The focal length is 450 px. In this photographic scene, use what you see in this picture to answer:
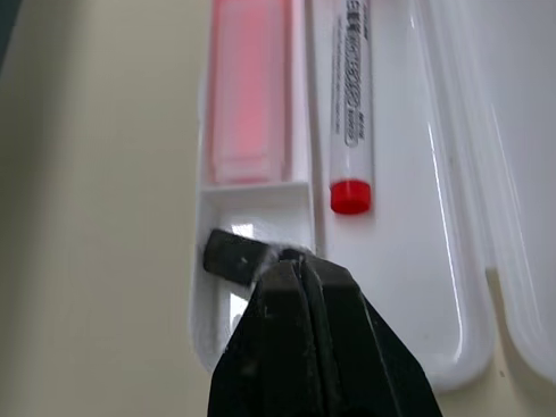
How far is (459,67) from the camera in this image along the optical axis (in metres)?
0.173

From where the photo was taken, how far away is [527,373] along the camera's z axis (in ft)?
0.463

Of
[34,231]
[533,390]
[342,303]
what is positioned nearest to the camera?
[342,303]

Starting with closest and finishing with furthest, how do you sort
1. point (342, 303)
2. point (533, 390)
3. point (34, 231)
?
1. point (342, 303)
2. point (533, 390)
3. point (34, 231)

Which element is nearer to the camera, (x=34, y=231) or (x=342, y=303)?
(x=342, y=303)

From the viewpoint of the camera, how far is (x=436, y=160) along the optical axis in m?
0.167

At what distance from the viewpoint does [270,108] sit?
0.174 metres

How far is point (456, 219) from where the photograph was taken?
15.8 centimetres

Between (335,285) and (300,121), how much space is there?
0.109 metres

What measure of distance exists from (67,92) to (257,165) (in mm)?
116

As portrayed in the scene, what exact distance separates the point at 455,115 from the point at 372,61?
4.0 cm

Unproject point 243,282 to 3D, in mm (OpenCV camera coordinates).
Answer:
(-11, 24, 147)

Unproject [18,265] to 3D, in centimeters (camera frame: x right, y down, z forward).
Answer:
(-11.0, 2.4, 18.3)

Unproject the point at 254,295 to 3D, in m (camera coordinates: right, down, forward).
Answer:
(-0.004, 0.015, 0.078)

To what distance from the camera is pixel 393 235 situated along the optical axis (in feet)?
0.528

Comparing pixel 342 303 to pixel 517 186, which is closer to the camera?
pixel 342 303

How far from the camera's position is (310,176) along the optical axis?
16.5cm

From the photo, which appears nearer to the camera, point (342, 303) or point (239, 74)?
point (342, 303)

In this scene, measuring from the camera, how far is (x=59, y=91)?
21.8 cm

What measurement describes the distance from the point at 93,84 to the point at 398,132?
14.7cm

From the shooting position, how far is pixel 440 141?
0.555 ft

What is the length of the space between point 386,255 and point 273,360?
0.103 meters
